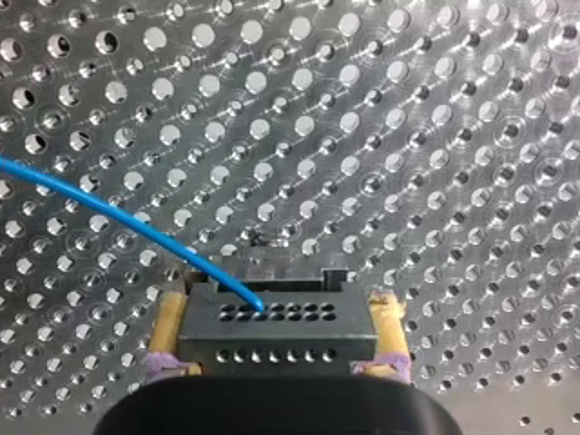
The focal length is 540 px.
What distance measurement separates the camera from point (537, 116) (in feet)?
0.794

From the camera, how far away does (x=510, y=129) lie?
0.245 meters

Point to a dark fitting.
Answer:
[276, 332]

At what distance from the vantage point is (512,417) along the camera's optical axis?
0.308m

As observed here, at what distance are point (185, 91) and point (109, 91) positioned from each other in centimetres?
3.2

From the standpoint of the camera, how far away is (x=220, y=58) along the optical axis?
227 mm

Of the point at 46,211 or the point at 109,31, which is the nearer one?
the point at 109,31

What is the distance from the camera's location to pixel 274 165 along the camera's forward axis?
9.69 inches

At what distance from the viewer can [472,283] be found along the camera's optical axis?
0.273 metres

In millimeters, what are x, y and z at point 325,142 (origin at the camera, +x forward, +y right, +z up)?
(244, 16, 33)

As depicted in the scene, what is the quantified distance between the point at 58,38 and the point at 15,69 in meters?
0.023

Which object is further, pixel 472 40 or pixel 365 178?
pixel 365 178

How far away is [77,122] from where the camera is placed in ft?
0.770

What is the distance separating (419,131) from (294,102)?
0.186 ft

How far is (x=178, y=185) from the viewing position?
9.77 inches

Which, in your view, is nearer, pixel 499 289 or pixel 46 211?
pixel 46 211

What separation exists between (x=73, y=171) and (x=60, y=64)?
4.6cm

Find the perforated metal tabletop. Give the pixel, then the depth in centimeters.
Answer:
[475,136], 24.4 centimeters

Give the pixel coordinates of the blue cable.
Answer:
(69, 191)

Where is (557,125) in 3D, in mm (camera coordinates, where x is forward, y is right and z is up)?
(245, 117, 40)
